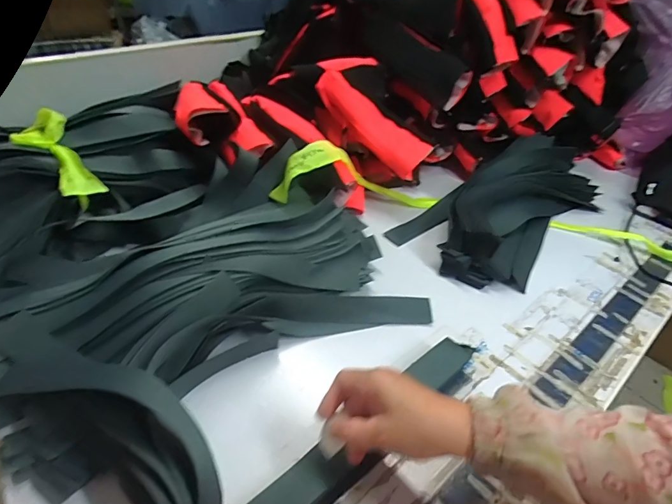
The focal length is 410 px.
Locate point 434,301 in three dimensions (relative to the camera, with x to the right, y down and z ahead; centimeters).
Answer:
(14.2, 7.1, 58.7)

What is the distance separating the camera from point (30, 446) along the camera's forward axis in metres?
0.382

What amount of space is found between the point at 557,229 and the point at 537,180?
0.102 metres

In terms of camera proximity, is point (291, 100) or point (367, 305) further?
point (291, 100)

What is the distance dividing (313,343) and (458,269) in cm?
25.2

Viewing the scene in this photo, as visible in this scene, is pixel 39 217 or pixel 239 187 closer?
pixel 39 217

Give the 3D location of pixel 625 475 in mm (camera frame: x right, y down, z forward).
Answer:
(213, 165, 299)

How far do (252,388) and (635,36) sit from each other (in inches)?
38.83

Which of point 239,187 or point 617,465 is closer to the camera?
point 617,465

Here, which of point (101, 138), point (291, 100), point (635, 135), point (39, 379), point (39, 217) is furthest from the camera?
point (635, 135)

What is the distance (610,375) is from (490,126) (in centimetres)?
52.5

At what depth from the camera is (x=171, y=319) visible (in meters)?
0.457

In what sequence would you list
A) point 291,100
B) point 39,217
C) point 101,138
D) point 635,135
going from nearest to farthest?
1. point 39,217
2. point 101,138
3. point 291,100
4. point 635,135

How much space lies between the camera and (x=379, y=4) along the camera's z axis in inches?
29.49

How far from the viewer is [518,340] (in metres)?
0.557

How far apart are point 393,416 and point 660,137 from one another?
0.957 metres

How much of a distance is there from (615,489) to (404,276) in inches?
14.74

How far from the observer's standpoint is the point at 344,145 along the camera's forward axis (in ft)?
2.434

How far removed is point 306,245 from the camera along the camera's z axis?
1.908 ft

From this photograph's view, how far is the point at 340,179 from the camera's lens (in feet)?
2.155

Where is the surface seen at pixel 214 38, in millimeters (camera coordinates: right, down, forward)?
(-238, -417, 808)

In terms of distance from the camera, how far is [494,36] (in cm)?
67.4

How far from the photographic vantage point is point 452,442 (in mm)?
321
